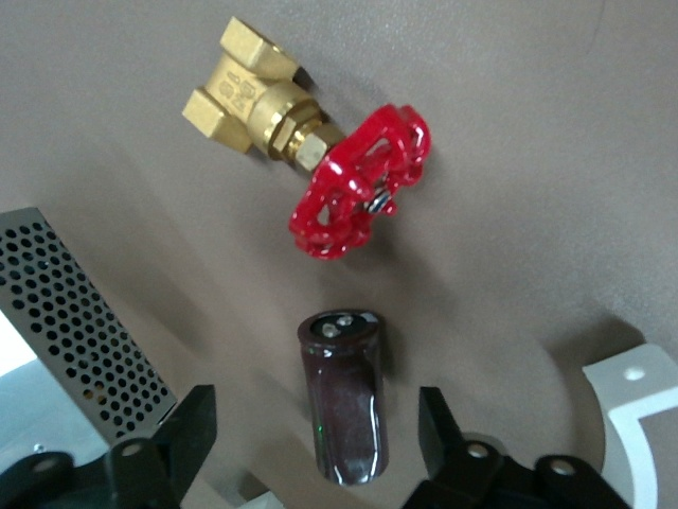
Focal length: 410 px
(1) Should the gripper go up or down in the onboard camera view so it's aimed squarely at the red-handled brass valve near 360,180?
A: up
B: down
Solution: A
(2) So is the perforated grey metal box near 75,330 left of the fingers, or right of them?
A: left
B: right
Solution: A
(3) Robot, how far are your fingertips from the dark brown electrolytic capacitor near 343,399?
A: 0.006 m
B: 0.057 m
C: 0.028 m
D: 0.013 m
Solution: C
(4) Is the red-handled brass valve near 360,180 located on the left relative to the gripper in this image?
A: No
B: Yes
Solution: A
